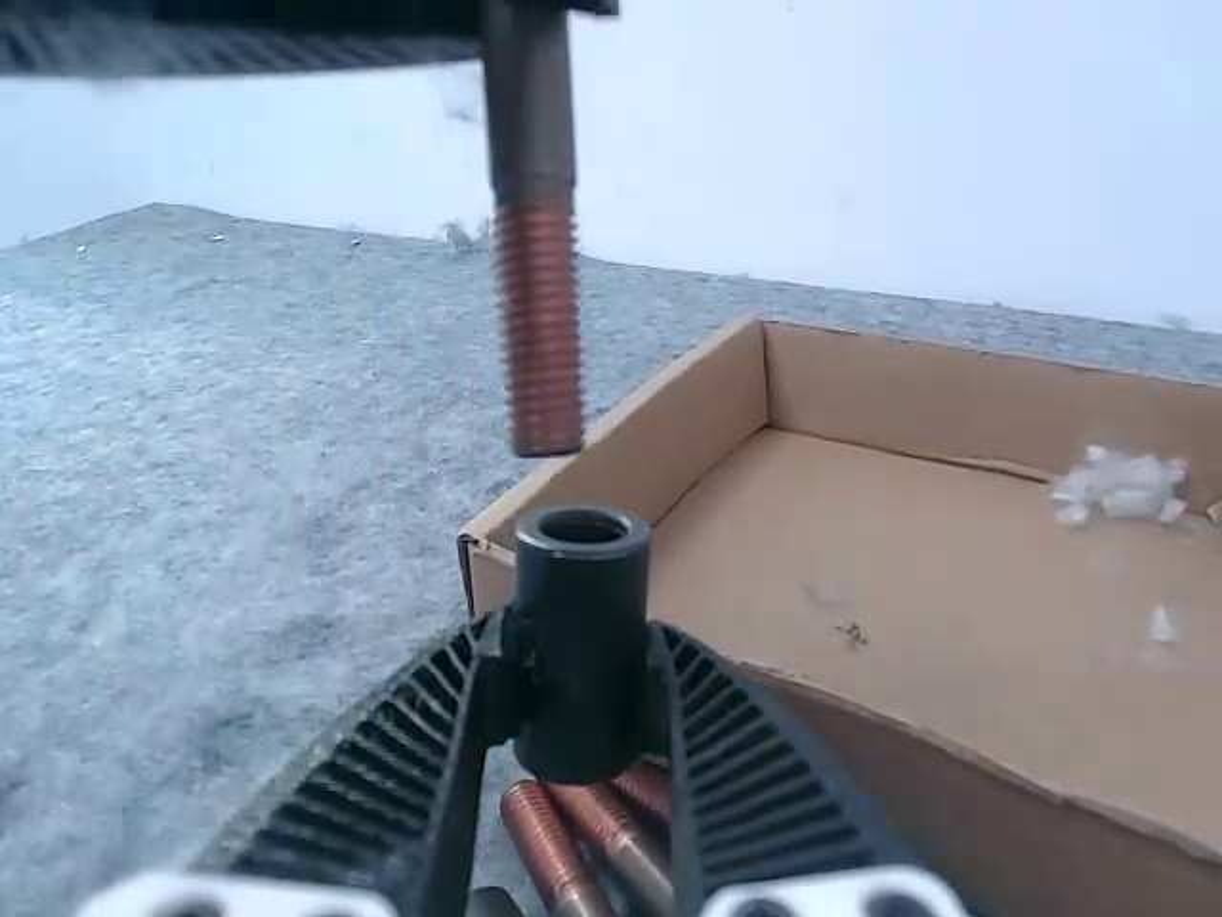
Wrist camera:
> how long is the black sleeve actually, not in the image
Reply in plain English.
Along its longest axis, the black sleeve measures 3.8 cm.
> How wide is the black sleeve, so I know how far to open the claw? Reply in plain English.
For the black sleeve, the width is 1.9 cm.
> Compute the norm of the vector from the box at (898,572) to the black sleeve at (579,621). Reply in plain English.
A string stretched from the box to the black sleeve would measure 14.0 cm.
